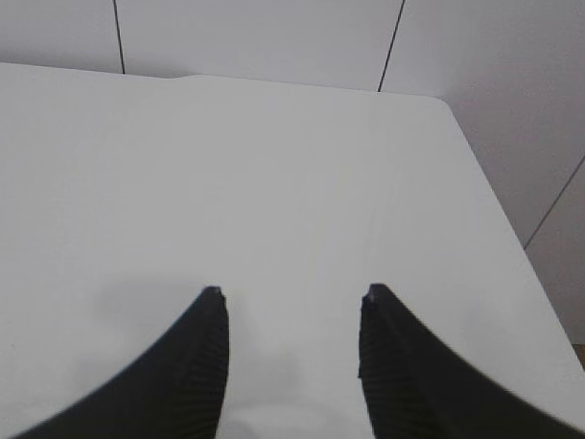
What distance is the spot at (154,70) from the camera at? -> 698 millimetres
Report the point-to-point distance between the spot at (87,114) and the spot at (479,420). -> 644 millimetres
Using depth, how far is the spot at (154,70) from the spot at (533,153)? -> 628 millimetres
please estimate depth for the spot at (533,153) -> 790 millimetres
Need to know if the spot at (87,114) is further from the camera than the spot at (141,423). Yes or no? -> yes
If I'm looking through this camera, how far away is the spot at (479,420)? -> 66 millimetres
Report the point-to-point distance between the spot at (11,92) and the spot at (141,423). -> 700 millimetres
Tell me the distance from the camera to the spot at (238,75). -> 701 millimetres
